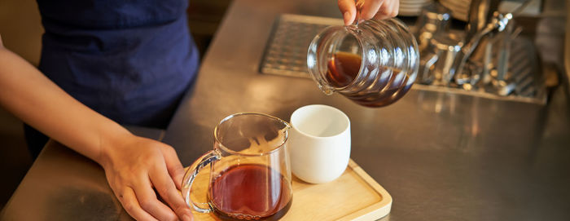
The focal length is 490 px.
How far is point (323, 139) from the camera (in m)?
0.78
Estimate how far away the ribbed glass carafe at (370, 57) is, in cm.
81.4
